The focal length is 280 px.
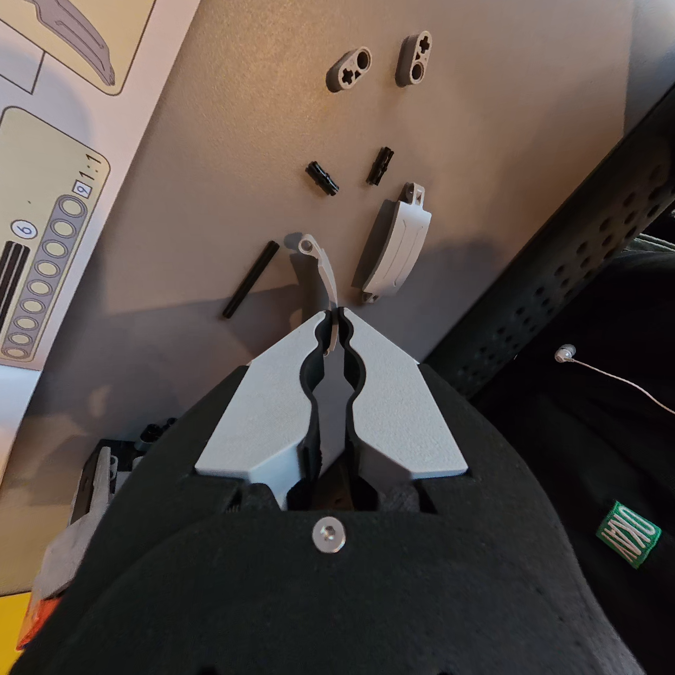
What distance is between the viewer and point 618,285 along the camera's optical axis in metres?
0.258

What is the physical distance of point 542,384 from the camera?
0.273m

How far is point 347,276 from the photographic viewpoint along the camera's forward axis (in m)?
0.170

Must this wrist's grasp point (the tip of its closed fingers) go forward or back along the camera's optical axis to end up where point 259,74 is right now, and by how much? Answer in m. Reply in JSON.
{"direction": "back", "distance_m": 0.051}

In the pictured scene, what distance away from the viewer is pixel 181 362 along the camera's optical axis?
0.156 metres

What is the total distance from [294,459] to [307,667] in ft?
0.117

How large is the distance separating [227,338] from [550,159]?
23.1 centimetres

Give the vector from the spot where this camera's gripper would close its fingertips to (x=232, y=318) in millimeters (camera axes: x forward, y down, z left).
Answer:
(1, 4, 56)

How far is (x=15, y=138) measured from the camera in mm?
85

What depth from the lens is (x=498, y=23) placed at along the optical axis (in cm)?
12.5

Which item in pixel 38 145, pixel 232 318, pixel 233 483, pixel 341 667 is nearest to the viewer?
pixel 341 667

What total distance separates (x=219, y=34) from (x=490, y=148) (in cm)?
14.1

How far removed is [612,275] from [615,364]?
0.305ft

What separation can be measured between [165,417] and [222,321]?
0.075m

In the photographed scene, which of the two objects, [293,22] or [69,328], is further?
[69,328]

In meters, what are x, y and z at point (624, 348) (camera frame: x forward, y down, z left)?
(0.234, 0.009, -0.238)

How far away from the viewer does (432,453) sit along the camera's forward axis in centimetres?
6.8

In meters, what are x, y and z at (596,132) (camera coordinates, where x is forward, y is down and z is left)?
(0.185, -0.134, -0.169)

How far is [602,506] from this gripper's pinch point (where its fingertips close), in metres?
0.254

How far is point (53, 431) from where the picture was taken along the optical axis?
0.484 ft

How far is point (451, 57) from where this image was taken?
125 mm

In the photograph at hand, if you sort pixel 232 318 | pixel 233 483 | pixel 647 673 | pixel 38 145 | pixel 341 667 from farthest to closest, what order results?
pixel 647 673 > pixel 232 318 > pixel 38 145 > pixel 233 483 > pixel 341 667

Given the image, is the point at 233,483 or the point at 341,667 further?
the point at 233,483

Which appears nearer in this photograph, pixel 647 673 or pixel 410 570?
pixel 410 570

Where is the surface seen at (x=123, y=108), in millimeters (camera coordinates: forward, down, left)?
(92, -75, 70)

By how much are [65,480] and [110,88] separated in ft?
0.665

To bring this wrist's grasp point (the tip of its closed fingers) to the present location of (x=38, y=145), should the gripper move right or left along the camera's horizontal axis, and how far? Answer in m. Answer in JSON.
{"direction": "left", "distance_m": 0.092}
